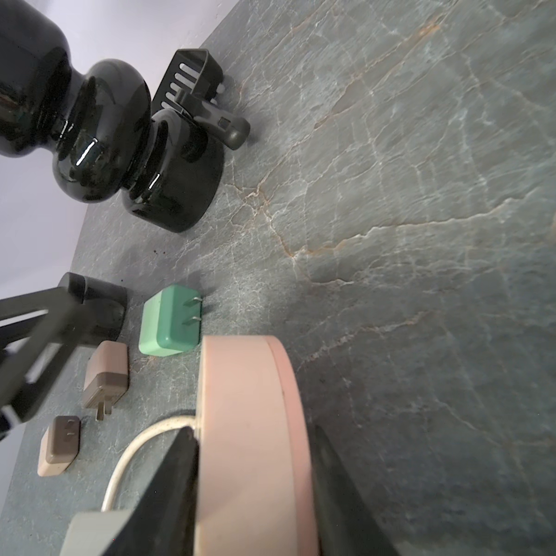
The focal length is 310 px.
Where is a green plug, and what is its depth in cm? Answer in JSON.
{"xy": [172, 311], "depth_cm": 21.5}
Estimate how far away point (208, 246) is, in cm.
25.0
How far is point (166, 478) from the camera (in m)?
0.07
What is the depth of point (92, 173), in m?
0.22
